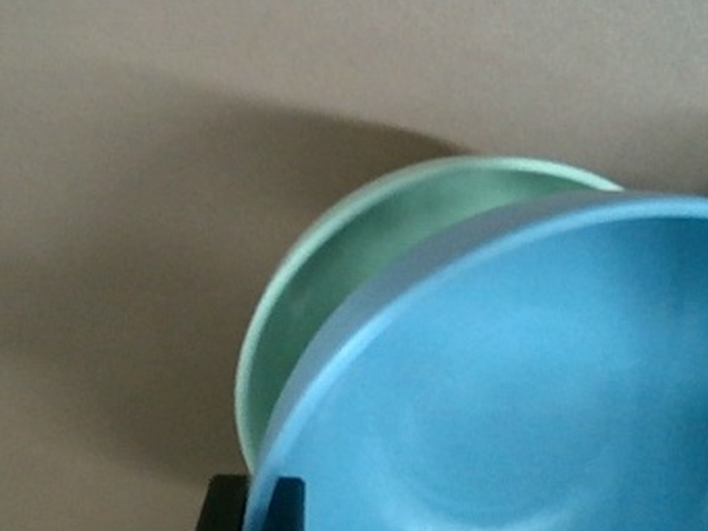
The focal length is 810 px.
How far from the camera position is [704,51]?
0.836 ft

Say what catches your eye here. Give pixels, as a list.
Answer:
- green bowl (332, 286)

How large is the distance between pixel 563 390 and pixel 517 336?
19 mm

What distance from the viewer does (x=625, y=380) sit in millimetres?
190

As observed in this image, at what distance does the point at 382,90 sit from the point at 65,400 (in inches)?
5.73

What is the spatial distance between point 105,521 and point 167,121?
14.6cm

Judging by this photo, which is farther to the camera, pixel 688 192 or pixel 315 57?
pixel 688 192

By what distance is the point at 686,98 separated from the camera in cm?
25.9

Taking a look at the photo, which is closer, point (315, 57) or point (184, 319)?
point (315, 57)

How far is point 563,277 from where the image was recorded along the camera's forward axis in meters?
0.176

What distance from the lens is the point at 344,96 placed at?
0.799 feet

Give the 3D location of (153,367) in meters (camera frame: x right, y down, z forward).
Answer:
(-0.067, 0.034, 0.266)

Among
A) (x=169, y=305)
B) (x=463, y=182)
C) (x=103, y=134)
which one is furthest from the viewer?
(x=169, y=305)

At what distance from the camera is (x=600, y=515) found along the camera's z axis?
198 millimetres

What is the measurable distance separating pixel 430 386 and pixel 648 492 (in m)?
0.059

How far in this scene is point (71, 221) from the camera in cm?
24.5

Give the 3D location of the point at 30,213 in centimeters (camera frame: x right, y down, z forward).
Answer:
(-10.0, -1.6, 24.2)

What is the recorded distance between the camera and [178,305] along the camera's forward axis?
10.23 inches
